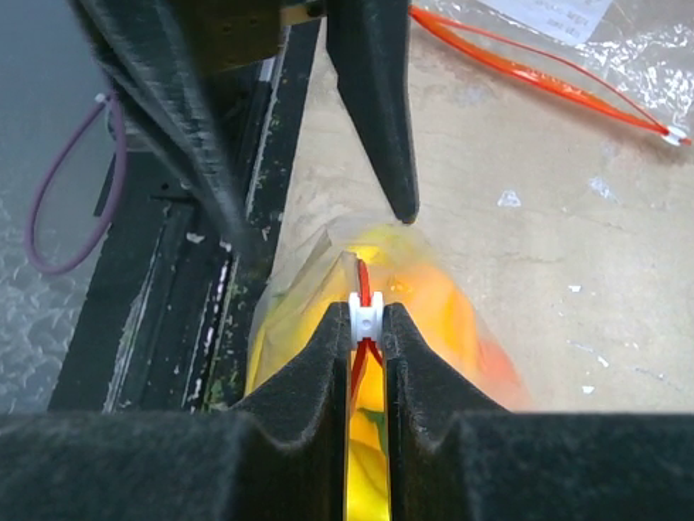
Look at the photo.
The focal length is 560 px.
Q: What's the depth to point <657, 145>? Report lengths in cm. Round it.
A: 42 centimeters.
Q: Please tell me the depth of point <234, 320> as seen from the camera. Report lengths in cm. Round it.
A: 43 centimeters.
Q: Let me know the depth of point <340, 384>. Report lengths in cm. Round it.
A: 10 centimeters.
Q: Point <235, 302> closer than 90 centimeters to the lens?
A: Yes.
